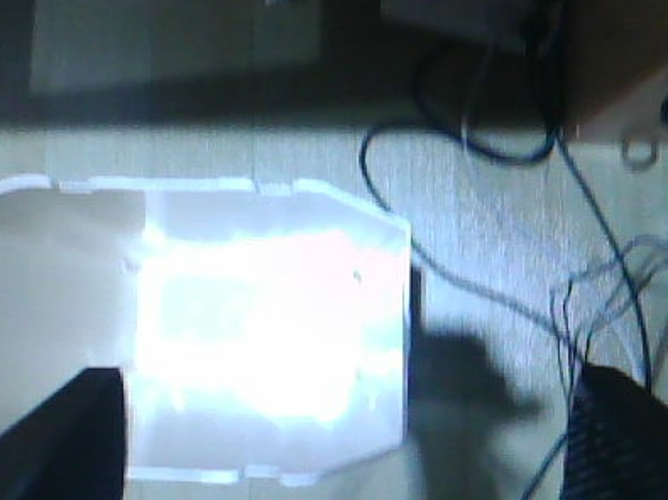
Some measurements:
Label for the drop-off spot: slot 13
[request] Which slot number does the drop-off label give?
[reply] Slot 13
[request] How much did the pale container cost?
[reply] The photo can't tell us what the container cost.
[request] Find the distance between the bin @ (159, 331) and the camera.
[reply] 86.0 cm
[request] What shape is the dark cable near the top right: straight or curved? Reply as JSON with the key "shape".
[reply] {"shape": "curved"}
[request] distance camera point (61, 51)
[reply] 103.5 cm
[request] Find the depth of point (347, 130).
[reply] 102.1 cm
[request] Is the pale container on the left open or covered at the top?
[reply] Open at the top
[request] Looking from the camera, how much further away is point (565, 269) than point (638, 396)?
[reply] 90.2 cm
